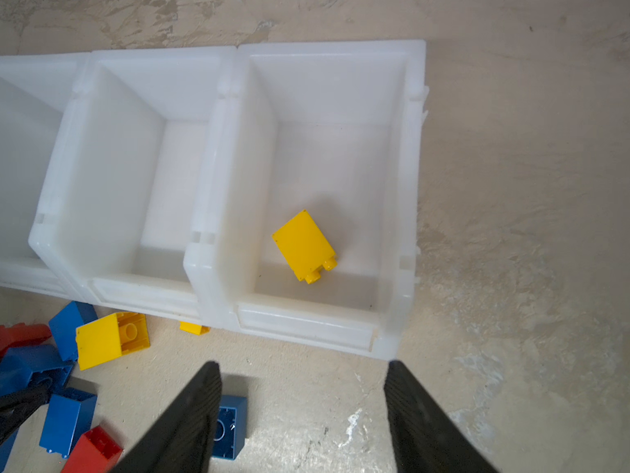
### Would the fingertips undershoot the dark blue lego at (76, 314) if the gripper advanced 60 mm? Yes or no?
Yes.

### The dark blue lego at (76, 314): move left or right to align with the gripper?
right

### Does the blue brick at (71, 407) appear to the left of the jaws? Yes or no?
Yes.

### Direction in the image for moving the dark blue lego at (76, 314) to the blue brick at (71, 407)? Answer up or down.
down

### With a forward move of 200 mm, do the fingertips end up beyond where they'd be level with the blue brick at (71, 407)? Yes or no?
Yes.

